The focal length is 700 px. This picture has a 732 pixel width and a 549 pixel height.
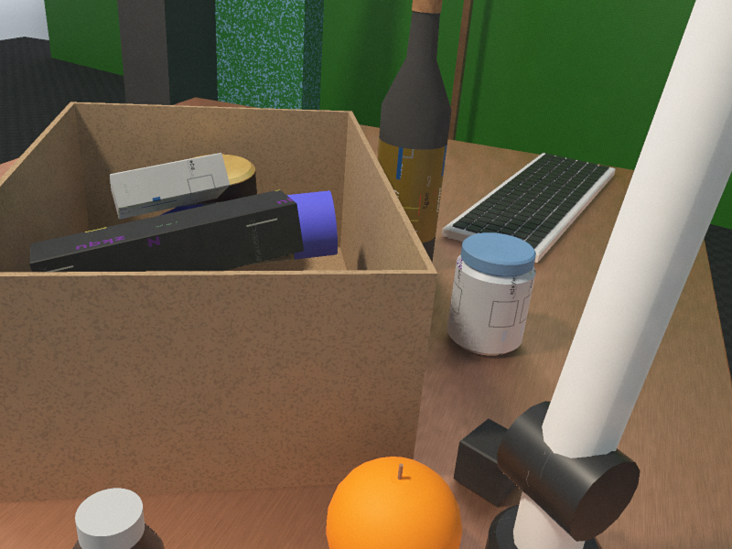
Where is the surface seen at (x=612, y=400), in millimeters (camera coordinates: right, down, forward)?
(126, 64, 355)

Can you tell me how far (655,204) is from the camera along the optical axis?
0.323m

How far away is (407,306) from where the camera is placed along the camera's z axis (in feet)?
1.449

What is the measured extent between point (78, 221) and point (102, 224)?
0.052 m

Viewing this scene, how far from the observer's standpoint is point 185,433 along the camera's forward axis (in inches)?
18.14

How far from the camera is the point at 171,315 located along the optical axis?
1.375ft

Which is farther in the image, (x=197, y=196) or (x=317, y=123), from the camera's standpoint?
(x=317, y=123)

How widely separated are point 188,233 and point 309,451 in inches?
7.00

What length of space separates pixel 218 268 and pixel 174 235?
42 mm

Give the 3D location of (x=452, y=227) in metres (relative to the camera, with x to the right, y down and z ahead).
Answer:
(0.113, -0.061, 0.908)

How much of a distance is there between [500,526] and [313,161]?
48.8 centimetres

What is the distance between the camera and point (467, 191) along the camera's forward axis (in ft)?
3.533

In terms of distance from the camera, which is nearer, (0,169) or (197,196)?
(197,196)

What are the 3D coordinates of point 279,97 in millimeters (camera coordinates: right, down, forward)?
(-242, -496, 1953)

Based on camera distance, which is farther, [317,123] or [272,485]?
[317,123]

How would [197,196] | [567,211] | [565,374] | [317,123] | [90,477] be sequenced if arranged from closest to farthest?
[565,374] < [90,477] < [197,196] < [317,123] < [567,211]

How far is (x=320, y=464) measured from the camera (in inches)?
19.32

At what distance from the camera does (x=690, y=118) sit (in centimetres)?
30.7

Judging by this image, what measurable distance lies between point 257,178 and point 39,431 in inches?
16.58

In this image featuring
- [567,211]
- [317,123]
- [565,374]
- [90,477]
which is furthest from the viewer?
[567,211]

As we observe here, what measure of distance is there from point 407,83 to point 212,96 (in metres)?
1.394

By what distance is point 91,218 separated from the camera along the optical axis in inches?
31.12

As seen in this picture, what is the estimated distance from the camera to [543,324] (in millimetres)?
727
